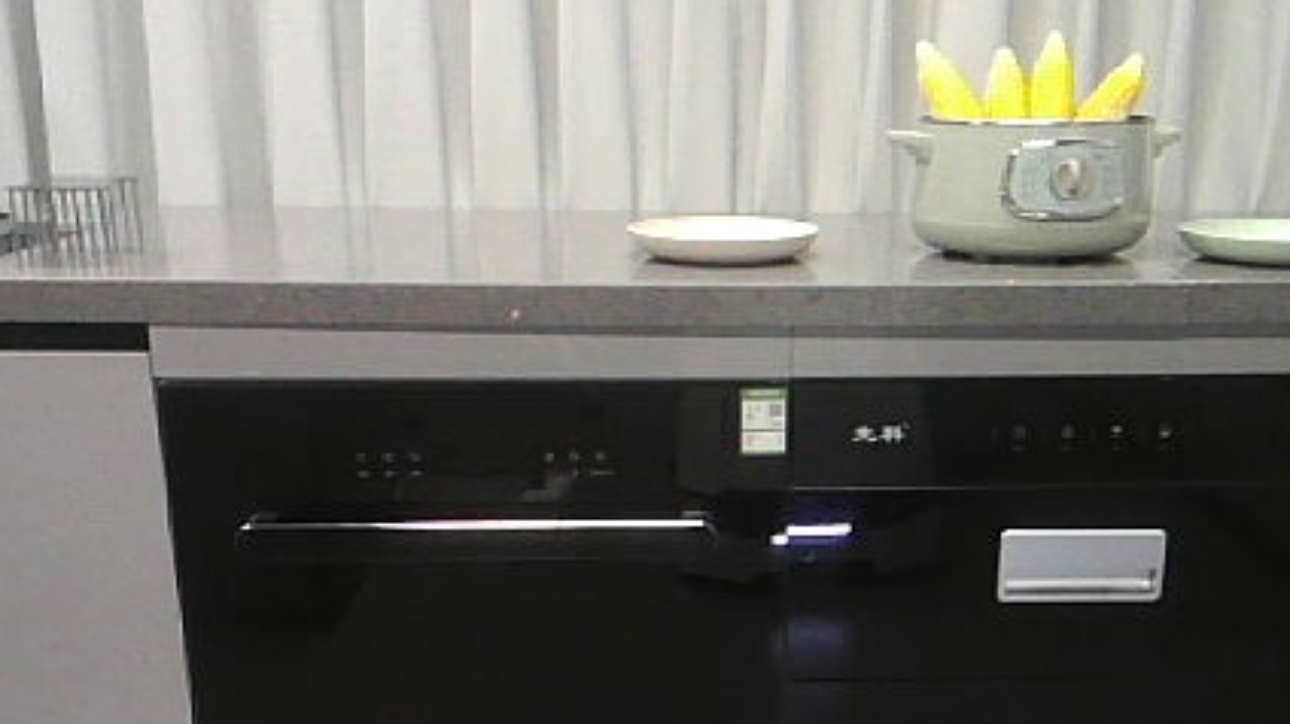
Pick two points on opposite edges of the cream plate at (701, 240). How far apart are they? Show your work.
Real span ≈ 17.8 cm
Edges: (634, 240), (813, 240)
Span in the image = 813 − 634 = 179 px
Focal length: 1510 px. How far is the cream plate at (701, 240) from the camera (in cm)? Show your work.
Distance = focal length × real span ÷ span in the image = 1510 × 17.8 ÷ 179 = 150.2 cm
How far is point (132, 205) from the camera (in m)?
1.91
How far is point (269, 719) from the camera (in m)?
1.50
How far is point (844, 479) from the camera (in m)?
1.46
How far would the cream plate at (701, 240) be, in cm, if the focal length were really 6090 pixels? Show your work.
Distance = focal length × real span ÷ span in the image = 6090 × 17.8 ÷ 179 = 605.6 cm
